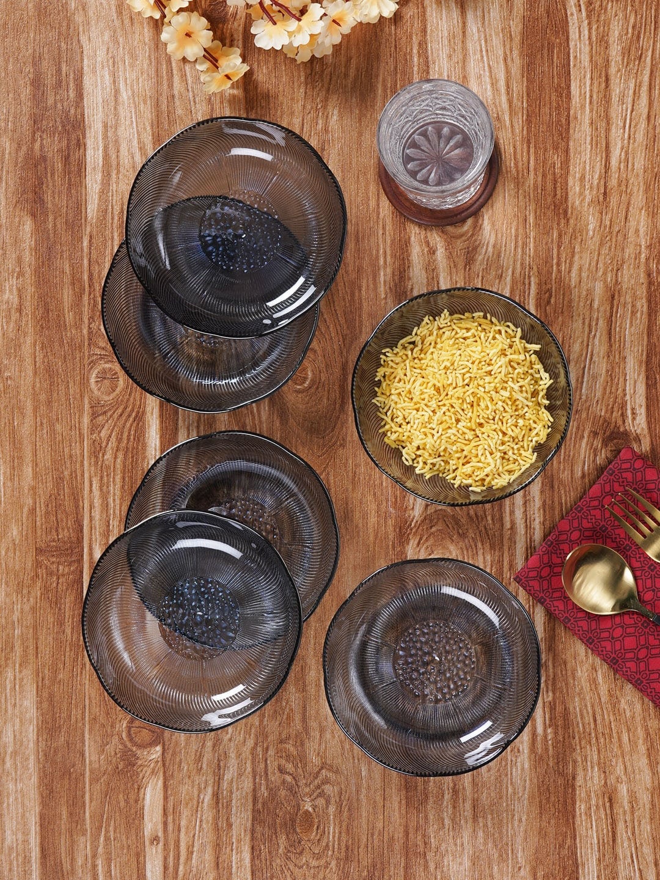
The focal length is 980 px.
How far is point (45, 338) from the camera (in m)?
0.698
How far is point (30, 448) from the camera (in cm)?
70.2
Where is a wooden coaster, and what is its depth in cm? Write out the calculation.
Pixel: (444, 214)
Opposite edges: (392, 203), (492, 192)
Size in the image = sqrt((492 - 392)^2 + (203 - 192)^2) = 101 px
True size ≈ 6.9 cm
Depth = focal length * true size / size in the image = 980 * 6.9 / 101 = 67.0 cm
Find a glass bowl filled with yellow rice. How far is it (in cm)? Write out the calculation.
Pixel: (462, 395)
Opposite edges: (353, 374), (569, 416)
Size in the image = sqrt((569 - 353)^2 + (416 - 374)^2) = 220 px
True size ≈ 14.6 cm
Depth = focal length * true size / size in the image = 980 * 14.6 / 220 = 65.0 cm
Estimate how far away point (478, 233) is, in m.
0.673
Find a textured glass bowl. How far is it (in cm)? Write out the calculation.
Pixel: (235, 226)
Opposite edges: (129, 203), (342, 249)
Size in the image = sqrt((342 - 129)^2 + (249 - 203)^2) = 218 px
True size ≈ 14.0 cm
Depth = focal length * true size / size in the image = 980 * 14.0 / 218 = 62.9 cm
